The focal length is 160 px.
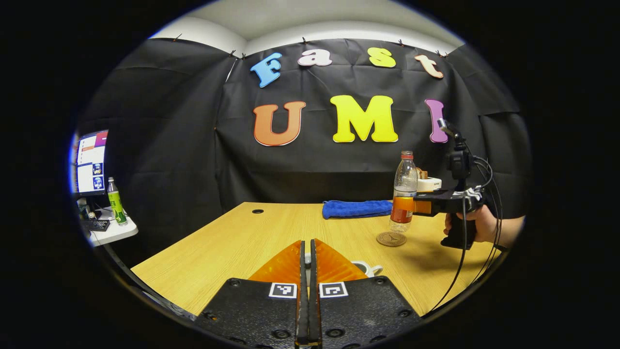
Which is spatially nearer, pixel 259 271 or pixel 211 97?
pixel 259 271

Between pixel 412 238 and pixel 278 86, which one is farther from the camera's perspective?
pixel 278 86

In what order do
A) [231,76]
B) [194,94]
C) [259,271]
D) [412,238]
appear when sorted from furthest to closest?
1. [231,76]
2. [194,94]
3. [412,238]
4. [259,271]

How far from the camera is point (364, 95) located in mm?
689

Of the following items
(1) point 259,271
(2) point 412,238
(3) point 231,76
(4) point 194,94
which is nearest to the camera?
(1) point 259,271

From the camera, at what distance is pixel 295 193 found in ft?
2.63

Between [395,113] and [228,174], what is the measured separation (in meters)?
1.03

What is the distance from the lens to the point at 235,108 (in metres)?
0.81

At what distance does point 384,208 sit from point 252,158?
723mm

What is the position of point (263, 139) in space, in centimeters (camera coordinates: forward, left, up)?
(80.8, 24.9, 23.5)

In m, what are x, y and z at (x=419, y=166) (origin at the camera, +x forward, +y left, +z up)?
(0.666, -0.589, 0.065)

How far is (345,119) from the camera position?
725 millimetres

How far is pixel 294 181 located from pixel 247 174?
0.929ft

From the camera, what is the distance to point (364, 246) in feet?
1.16

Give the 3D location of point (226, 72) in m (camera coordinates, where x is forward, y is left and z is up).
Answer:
(0.786, 0.623, 0.897)

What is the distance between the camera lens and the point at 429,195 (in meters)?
0.26

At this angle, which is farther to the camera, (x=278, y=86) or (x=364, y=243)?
(x=278, y=86)

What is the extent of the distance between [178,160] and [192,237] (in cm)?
54.5

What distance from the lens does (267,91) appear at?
80.7 centimetres

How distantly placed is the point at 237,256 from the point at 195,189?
0.64 meters

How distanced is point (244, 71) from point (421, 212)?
131.4 cm

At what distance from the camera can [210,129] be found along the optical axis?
0.79 metres

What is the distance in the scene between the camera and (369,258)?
297 millimetres
